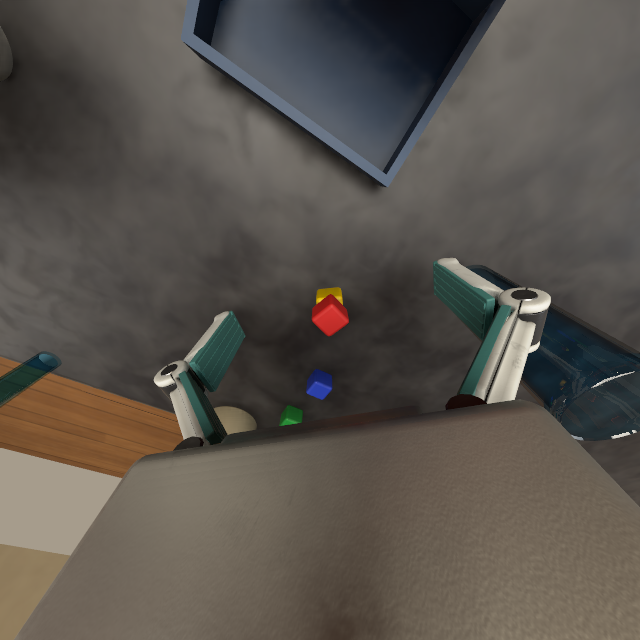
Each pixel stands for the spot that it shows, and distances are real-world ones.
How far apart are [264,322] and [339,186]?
135 millimetres

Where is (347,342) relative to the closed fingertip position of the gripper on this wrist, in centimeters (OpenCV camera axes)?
(2.1, 3.6, 6.9)

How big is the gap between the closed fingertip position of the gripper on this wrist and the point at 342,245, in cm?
5.1

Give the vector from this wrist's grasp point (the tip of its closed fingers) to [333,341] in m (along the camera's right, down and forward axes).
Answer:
(0.006, 0.035, 0.068)

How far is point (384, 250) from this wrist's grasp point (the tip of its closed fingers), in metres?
0.07

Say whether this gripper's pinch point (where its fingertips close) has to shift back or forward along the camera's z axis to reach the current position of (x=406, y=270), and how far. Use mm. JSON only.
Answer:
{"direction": "forward", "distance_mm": 28}

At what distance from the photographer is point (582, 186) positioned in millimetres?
165

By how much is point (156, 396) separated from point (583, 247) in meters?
0.45

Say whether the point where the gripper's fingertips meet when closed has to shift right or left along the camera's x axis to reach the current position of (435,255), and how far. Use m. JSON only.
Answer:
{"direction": "right", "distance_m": 0.087}

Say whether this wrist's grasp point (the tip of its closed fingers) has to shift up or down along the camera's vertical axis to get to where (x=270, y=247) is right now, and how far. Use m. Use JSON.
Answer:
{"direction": "up", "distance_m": 0.046}

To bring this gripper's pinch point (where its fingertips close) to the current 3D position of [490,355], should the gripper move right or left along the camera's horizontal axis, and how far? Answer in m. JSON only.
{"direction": "right", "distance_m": 0.050}

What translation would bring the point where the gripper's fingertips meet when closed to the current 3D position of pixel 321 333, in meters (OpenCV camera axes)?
(-0.006, 0.027, 0.063)

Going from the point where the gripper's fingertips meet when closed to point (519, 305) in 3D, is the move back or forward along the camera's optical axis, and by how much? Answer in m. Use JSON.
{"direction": "back", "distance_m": 0.077}

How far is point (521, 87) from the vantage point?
0.459 ft

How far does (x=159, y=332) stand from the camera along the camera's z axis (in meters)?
0.24

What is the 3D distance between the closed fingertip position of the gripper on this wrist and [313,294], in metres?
0.04

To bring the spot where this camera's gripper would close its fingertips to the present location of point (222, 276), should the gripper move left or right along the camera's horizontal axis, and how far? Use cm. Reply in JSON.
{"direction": "left", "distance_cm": 9.3}

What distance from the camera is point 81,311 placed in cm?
22.8

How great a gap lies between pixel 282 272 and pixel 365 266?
0.233 feet

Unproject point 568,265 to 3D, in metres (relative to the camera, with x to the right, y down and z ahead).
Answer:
(0.206, -0.045, 0.195)
